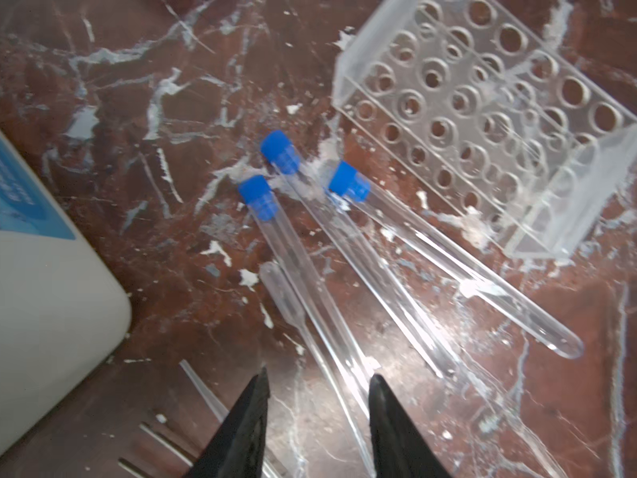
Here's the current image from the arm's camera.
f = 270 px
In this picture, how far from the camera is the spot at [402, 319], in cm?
It's 15.2cm away.
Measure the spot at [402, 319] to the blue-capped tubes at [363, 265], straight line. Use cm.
approx 3.6cm
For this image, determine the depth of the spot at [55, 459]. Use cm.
14.1cm or so.
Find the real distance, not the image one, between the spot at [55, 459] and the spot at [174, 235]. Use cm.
approx 12.5cm
